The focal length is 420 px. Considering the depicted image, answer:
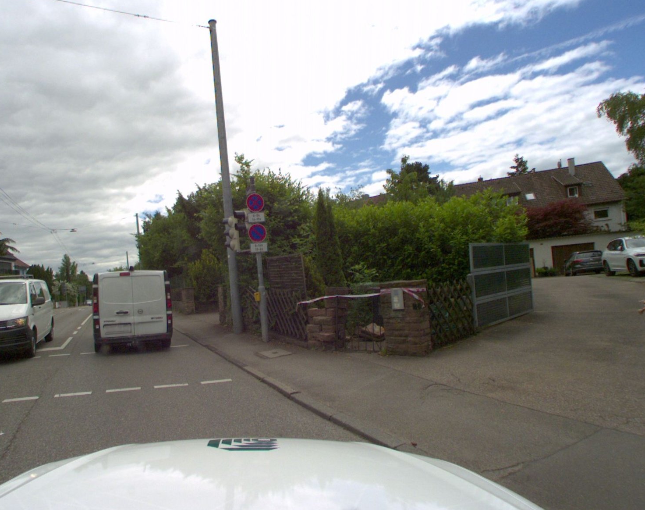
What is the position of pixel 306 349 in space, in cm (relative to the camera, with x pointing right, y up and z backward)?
(-38, -181, -823)

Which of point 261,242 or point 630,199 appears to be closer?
point 261,242

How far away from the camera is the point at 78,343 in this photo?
10752 mm

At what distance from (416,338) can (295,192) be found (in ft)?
23.3

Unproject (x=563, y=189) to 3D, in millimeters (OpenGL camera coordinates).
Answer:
(23472, 6431, -49597)

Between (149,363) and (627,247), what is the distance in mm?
20082

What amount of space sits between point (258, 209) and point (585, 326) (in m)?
6.76

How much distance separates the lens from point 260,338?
9946 mm

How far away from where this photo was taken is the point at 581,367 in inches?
239

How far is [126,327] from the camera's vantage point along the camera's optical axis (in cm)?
865

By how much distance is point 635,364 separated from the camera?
6.17m

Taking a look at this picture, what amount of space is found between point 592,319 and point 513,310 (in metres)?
1.48

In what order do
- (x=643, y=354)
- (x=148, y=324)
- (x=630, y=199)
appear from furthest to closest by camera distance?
(x=630, y=199)
(x=148, y=324)
(x=643, y=354)

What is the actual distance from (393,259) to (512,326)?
307 cm

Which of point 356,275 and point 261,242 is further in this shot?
point 356,275

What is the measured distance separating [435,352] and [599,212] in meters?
46.3

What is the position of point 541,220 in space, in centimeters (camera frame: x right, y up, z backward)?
(1849, 285, -4250)

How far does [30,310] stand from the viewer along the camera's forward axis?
8.74m

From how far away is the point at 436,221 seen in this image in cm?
1102

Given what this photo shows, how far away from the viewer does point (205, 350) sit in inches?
367

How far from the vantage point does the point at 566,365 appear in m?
6.23

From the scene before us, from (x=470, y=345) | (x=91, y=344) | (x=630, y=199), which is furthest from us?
(x=630, y=199)

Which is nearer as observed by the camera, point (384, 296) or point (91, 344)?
point (384, 296)
